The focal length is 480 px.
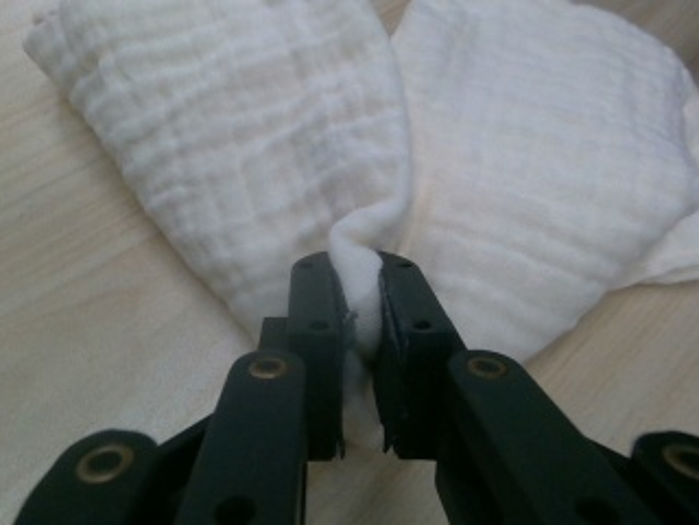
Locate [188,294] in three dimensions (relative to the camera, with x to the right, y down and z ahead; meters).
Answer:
(-0.043, 0.008, 0.122)

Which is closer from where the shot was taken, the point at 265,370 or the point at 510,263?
the point at 265,370

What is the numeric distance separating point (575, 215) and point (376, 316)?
46mm

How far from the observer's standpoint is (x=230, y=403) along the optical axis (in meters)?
0.06

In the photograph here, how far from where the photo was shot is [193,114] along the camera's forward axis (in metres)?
0.10

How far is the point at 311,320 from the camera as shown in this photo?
74mm

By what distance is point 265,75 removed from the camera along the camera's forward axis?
0.10 m

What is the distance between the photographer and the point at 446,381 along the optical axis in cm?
7.0

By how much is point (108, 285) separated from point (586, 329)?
0.430 ft

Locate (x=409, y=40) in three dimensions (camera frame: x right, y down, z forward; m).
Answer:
(0.014, -0.053, 0.115)

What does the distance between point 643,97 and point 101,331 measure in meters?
0.14

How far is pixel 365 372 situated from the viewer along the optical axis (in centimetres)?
8.7

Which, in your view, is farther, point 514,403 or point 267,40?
point 267,40

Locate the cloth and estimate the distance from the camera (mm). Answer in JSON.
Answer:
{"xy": [363, 285], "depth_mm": 86}

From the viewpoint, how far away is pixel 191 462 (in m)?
0.06

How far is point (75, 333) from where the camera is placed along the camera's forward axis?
0.367 ft

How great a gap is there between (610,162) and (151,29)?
0.10 m
